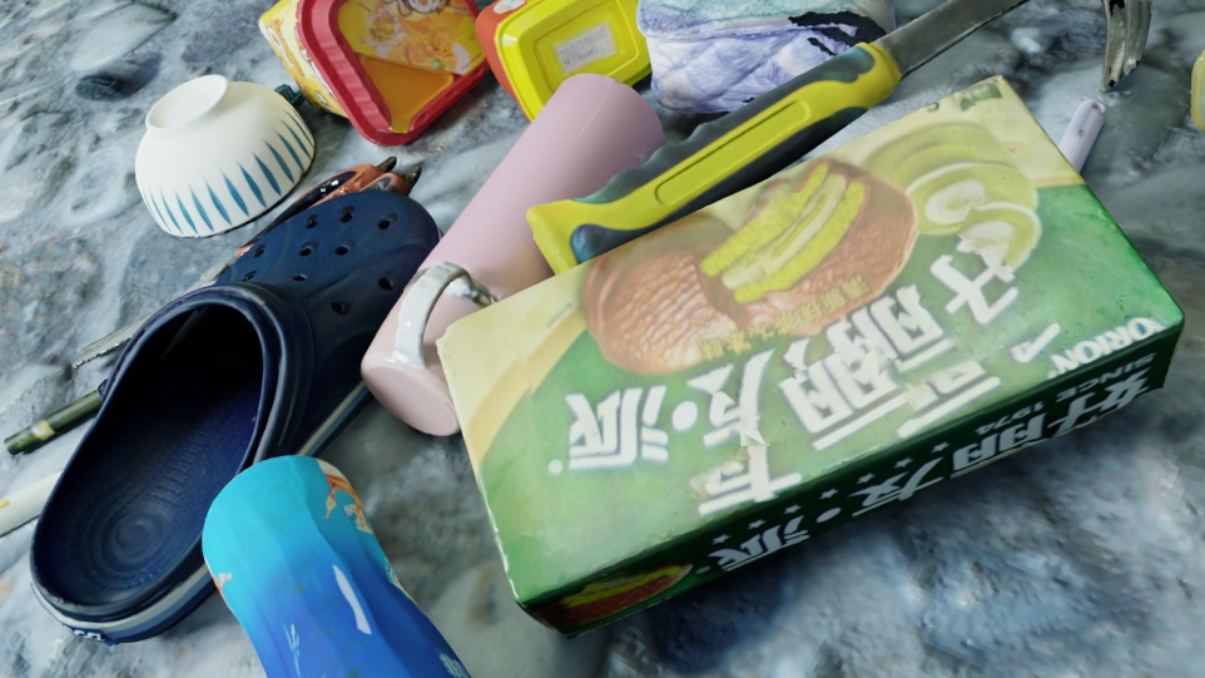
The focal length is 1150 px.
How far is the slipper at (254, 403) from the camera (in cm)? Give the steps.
Edge pixels: (406, 194), (60, 621)
Actual size parallel to the image plane ≈ 25.4 cm
Size in pixels = √((406 - 60)² + (621 - 194)²) = 550 px
Depth = focal length × actual size / size in pixels = 1150 × 25.4 / 550 = 53.1 cm
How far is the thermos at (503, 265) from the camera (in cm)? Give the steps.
Edge pixels: (629, 85), (394, 416)
Actual size parallel to the image plane ≈ 19.4 cm
Size in pixels = √((629 - 394)² + (416 - 85)²) = 406 px
Depth = focal length × actual size / size in pixels = 1150 × 19.4 / 406 = 55.0 cm
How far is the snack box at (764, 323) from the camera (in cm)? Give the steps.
Edge pixels: (481, 502), (1108, 219)
Actual size parallel to the image plane ≈ 25.3 cm
Size in pixels = √((1108 - 481)² + (502 - 219)²) = 688 px
Depth = focal length × actual size / size in pixels = 1150 × 25.3 / 688 = 42.3 cm
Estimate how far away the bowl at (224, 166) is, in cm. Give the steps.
Edge pixels: (136, 155), (315, 155)
Actual size parallel to the image plane ≈ 11.6 cm
Size in pixels = 315 - 136 = 179 px
Depth = focal length × actual size / size in pixels = 1150 × 11.6 / 179 = 74.5 cm
